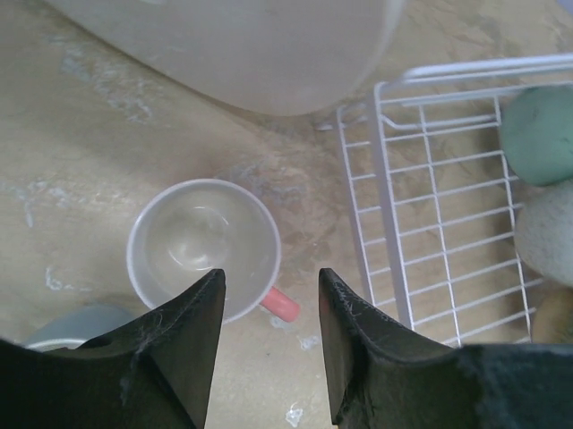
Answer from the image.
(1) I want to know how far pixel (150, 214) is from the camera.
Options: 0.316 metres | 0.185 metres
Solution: 0.185 metres
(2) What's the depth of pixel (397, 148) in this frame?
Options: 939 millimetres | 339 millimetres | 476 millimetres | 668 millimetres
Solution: 339 millimetres
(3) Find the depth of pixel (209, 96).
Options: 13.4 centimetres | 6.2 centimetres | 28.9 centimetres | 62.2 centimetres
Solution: 28.9 centimetres
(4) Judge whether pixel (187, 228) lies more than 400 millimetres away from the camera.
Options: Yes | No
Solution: No
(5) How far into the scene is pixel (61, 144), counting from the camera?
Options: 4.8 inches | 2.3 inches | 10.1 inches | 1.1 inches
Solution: 10.1 inches
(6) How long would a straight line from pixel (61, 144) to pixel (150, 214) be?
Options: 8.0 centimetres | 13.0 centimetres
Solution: 13.0 centimetres
